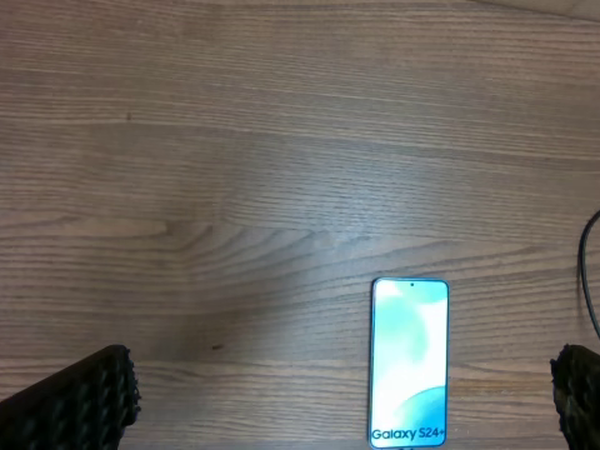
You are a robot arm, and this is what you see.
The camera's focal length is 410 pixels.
What distance separates point (450, 419) from the camera in m?
0.381 m.
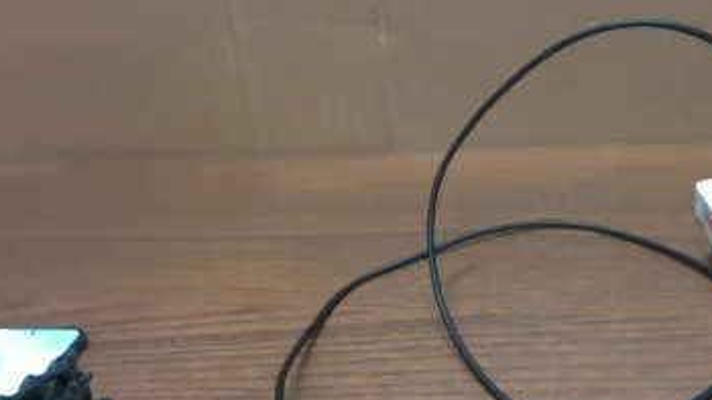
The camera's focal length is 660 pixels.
What distance separates point (422, 212) from the camera in m?
0.537 m.
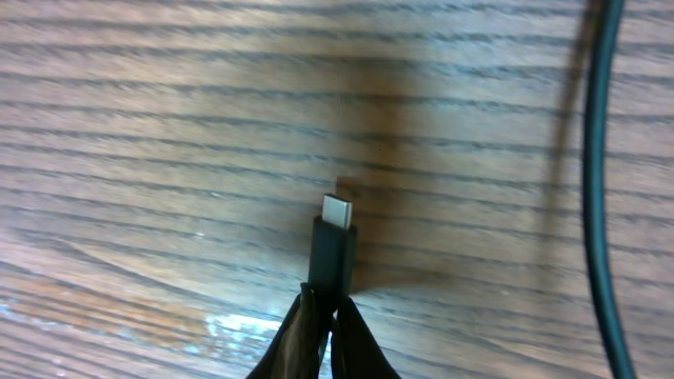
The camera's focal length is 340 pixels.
What distance separates point (619, 243) from the camera in m?
0.094 m.
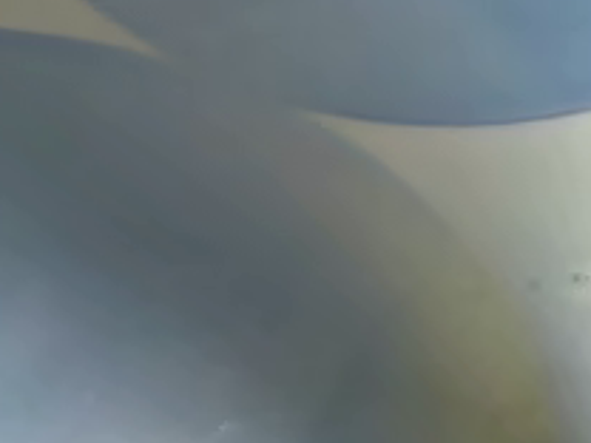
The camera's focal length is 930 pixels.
What distance separates point (38, 430) from the camera in m?
0.076 m.
